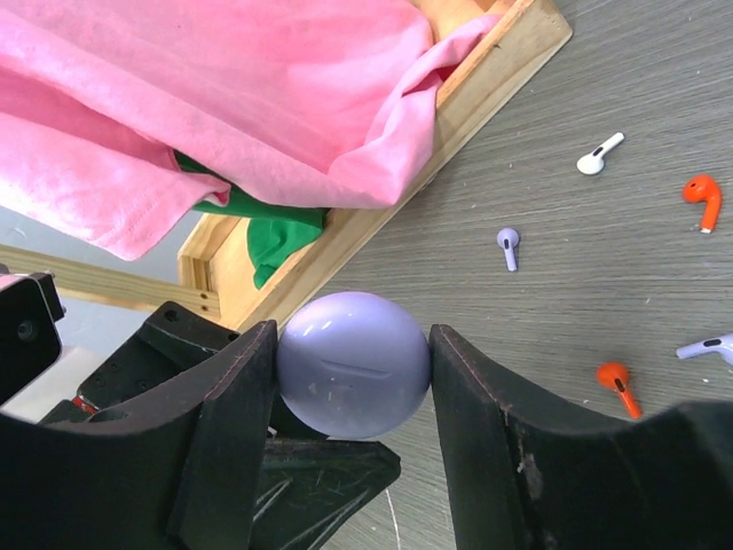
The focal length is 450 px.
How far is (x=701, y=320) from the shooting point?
241 mm

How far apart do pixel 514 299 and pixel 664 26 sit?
8.02 inches

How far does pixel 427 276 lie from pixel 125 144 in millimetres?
247

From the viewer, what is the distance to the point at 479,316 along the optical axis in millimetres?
343

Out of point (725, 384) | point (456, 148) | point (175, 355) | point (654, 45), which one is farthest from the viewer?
point (456, 148)

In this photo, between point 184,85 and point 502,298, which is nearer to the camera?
point 184,85

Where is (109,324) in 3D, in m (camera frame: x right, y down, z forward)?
(-0.377, 0.067, 0.671)

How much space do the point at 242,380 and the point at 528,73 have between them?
353mm

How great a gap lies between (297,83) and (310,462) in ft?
1.13

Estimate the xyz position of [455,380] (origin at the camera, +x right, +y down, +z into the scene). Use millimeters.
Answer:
(23, 25, 109)

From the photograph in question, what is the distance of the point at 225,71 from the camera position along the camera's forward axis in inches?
13.56

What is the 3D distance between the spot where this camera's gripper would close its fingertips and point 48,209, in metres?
0.17

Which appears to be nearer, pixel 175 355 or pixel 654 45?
pixel 175 355

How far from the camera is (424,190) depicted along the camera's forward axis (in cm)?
41.9

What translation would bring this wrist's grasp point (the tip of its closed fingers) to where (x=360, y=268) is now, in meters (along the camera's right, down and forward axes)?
(0.002, -0.030, 0.311)

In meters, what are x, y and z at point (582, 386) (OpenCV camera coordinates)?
(0.138, 0.066, 0.277)

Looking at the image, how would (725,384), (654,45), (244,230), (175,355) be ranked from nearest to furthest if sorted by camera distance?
(175,355)
(725,384)
(654,45)
(244,230)

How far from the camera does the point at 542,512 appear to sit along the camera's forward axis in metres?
0.06

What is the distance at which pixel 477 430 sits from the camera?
89 mm

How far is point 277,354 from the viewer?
0.14 m

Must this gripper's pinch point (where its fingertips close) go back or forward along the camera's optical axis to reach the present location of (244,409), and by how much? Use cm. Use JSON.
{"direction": "back", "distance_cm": 4.2}

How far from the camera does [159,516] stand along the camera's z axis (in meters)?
0.07

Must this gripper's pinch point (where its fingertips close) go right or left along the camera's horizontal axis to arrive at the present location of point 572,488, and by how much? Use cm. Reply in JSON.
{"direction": "right", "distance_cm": 2.7}

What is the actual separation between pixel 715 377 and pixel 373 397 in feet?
0.67

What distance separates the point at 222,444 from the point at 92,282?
54.9 cm

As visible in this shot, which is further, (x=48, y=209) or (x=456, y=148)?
(x=456, y=148)

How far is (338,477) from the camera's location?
5.81 inches
